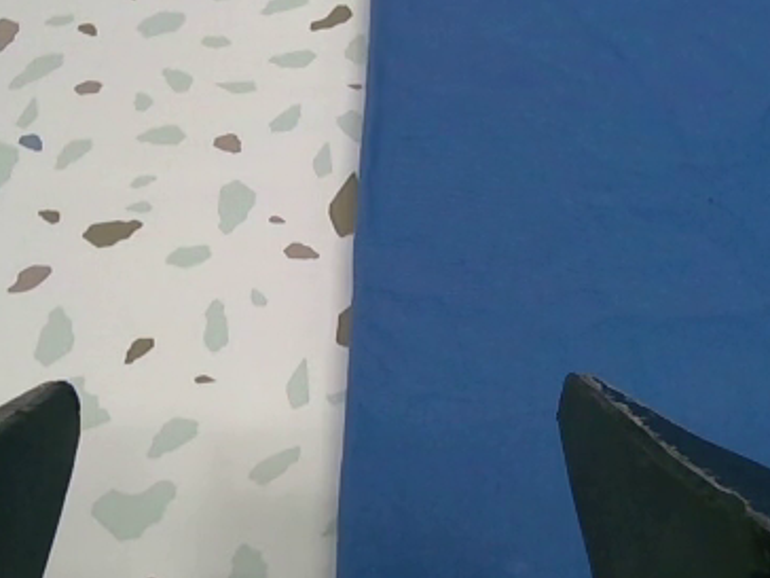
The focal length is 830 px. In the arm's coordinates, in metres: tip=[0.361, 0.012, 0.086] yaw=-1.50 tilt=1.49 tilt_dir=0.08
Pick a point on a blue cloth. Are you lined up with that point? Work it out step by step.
Blue cloth: pixel (699, 138)
Going straight down, the gripper lands at: (356, 534)
Error right in the picture ≈ 0.115 m
Error up in the picture ≈ 0.128 m
Picture right, in the arm's axes = (cos(yaw), sin(yaw)) = (cos(-1.50), sin(-1.50)) = (0.071, -0.997)
Picture up, in the arm's axes = (-sin(yaw), cos(yaw)) = (0.997, 0.071)
Move = error right · picture right + error up · picture up = 0.115 · (0.071, -0.997) + 0.128 · (0.997, 0.071) = (0.136, -0.106) m
Target = tip + move = (0.361, 0.012) + (0.136, -0.106) = (0.497, -0.094) m
Distance to move = √(0.136² + (-0.106)²) = 0.172 m
Lined up (within 0.02 m)? 0.172 ≥ 0.02, so no
